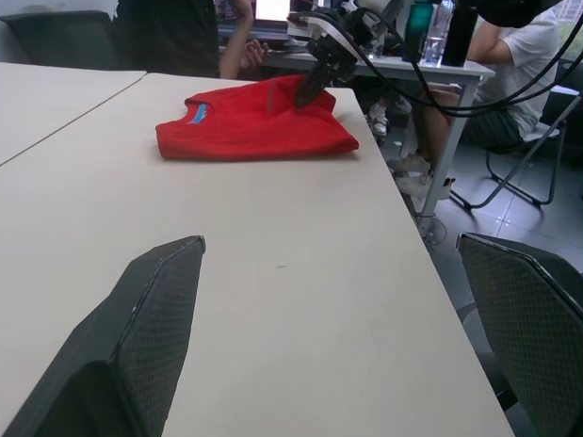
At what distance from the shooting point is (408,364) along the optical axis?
7.62 inches

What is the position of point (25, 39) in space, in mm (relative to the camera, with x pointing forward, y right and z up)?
(861, -631, 426)

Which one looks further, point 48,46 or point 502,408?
point 48,46

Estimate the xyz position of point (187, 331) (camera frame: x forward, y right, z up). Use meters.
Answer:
(0.086, -0.024, -0.026)

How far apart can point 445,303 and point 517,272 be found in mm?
174

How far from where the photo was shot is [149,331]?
6.4 cm

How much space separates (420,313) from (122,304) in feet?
0.660

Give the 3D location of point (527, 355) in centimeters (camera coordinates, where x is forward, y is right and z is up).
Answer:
(7.2, 4.7, -2.7)

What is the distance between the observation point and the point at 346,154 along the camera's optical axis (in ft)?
1.436

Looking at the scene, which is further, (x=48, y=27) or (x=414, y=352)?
(x=48, y=27)

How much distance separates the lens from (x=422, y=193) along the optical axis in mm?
1361

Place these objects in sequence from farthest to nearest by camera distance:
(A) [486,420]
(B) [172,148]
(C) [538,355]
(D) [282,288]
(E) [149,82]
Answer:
(E) [149,82] → (B) [172,148] → (D) [282,288] → (A) [486,420] → (C) [538,355]

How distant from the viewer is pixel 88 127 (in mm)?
452

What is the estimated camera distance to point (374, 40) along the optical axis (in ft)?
1.556

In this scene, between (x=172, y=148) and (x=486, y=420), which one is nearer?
(x=486, y=420)

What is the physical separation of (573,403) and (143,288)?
7.6cm

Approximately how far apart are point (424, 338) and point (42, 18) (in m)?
1.106

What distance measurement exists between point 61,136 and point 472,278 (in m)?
0.466

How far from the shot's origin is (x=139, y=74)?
75.2 cm

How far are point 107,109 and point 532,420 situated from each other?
580 millimetres

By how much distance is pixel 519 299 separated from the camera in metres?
0.075

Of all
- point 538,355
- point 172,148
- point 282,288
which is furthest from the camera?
point 172,148

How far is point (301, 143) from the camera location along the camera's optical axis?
42.2cm
